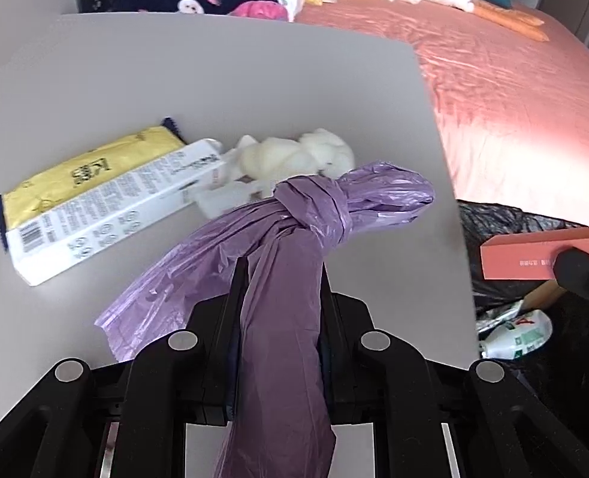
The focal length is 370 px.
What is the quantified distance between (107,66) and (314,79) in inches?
8.29

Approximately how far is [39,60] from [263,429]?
441 mm

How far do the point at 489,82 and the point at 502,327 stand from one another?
31.59 inches

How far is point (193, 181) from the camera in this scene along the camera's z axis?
210 millimetres

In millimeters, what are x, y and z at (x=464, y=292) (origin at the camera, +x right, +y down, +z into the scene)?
(107, 36, 216)

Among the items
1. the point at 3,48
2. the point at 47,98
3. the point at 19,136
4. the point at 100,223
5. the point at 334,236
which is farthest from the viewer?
the point at 3,48

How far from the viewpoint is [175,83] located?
0.986ft

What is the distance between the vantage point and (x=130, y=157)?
21.3cm

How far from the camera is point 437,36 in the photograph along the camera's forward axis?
1.072m

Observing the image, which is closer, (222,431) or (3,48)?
(222,431)

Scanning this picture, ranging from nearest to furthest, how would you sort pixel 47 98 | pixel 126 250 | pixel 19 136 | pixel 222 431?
pixel 222 431 → pixel 126 250 → pixel 19 136 → pixel 47 98

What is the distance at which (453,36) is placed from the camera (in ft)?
3.600

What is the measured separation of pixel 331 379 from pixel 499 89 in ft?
3.770

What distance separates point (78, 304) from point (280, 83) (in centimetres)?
24.8

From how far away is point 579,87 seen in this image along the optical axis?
3.413ft

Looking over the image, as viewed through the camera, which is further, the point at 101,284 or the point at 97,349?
the point at 101,284

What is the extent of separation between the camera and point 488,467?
52 mm

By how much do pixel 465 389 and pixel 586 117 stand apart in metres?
1.359

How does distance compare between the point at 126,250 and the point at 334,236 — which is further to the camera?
the point at 126,250

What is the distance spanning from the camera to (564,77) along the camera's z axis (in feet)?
3.502

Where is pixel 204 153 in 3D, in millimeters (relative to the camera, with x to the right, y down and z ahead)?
(-56, -52, 220)

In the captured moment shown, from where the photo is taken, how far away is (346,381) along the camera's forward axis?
0.249ft

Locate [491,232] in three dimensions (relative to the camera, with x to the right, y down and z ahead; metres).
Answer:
(0.228, -0.001, 0.386)
